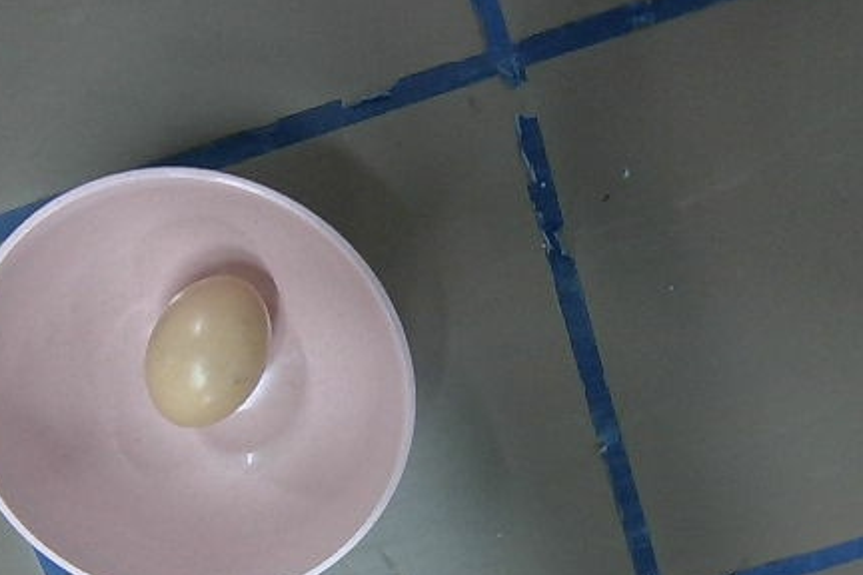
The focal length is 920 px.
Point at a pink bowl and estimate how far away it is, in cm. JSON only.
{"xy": [222, 514], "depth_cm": 35.5}
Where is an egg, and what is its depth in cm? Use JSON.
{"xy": [210, 338], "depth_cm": 32.6}
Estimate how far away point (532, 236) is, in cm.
35.7
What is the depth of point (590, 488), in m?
0.38
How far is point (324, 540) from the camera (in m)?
0.33
